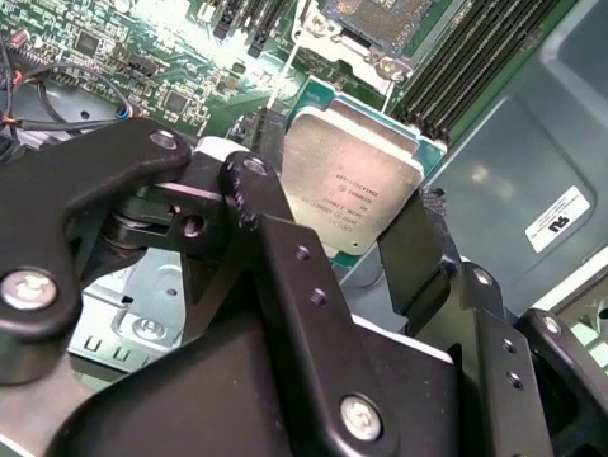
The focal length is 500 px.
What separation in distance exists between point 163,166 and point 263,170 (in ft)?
0.076

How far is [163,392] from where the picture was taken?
6.2 centimetres

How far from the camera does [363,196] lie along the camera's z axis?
0.150 m

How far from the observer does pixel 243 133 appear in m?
0.317

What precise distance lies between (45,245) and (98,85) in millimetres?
262

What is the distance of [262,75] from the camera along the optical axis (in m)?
0.292

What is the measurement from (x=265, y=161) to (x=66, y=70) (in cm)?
23.3

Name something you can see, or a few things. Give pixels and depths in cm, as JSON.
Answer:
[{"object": "cpu", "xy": [350, 170], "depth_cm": 14.4}]

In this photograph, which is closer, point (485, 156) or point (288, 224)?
point (288, 224)

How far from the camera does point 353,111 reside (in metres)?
0.136

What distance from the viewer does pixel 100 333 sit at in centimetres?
31.2

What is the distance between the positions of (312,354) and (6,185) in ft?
0.167

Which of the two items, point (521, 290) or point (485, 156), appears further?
point (485, 156)

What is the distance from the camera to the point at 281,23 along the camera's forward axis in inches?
10.70

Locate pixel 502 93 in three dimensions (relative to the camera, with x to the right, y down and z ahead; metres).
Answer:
(0.117, -0.080, 0.291)

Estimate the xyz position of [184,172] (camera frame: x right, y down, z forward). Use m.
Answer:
(-0.026, -0.012, 0.108)

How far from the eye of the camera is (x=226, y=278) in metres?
0.096

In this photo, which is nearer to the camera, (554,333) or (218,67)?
(554,333)
